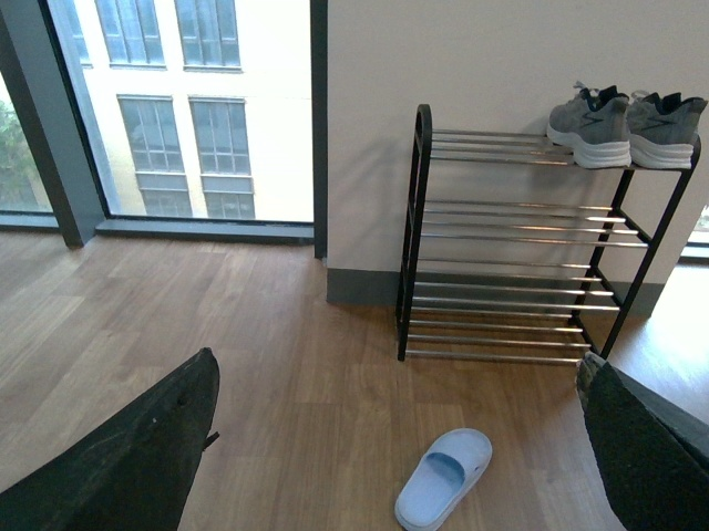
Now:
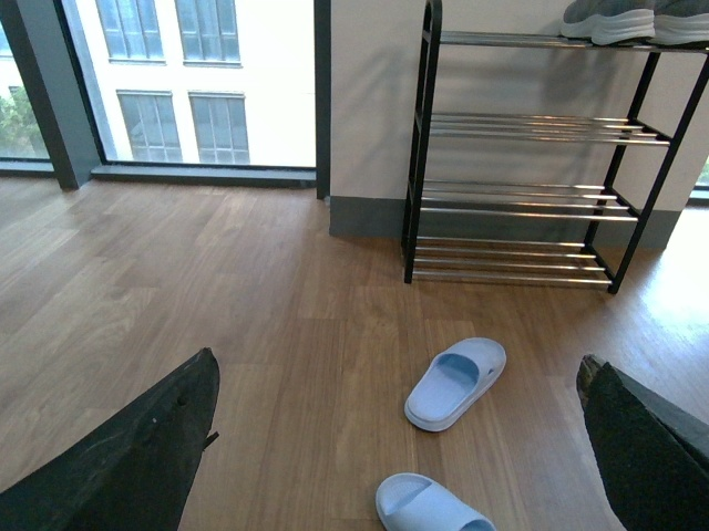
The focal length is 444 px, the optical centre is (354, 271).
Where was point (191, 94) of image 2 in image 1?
[191, 99]
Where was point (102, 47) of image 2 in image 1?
[102, 51]
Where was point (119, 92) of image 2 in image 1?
[119, 96]
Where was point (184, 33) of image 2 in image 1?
[184, 38]
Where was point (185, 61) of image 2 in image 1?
[185, 66]
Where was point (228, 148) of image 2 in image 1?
[228, 152]
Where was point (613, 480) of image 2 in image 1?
on the gripper
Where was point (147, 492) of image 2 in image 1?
on the gripper
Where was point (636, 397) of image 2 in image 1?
on the gripper
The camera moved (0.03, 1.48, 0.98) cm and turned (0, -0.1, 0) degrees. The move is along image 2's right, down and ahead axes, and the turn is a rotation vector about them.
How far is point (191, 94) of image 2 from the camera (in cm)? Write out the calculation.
Same point in image 1: (191, 99)
Lens distortion: small
Without the rotation = (191, 99) rotated by (0, 0.1, 0) degrees = (192, 99)
Shift in y = 99 - 94 = 5 px, too small to triangulate
Depth by eye ≈ 179.7 cm
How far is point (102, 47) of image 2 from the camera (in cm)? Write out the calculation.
Same point in image 1: (102, 51)
Lens distortion: small
Without the rotation = (102, 51) rotated by (0, 0.1, 0) degrees = (103, 51)
Shift in y = 51 - 47 = 4 px, too small to triangulate
Depth by eye ≈ 170.2 cm
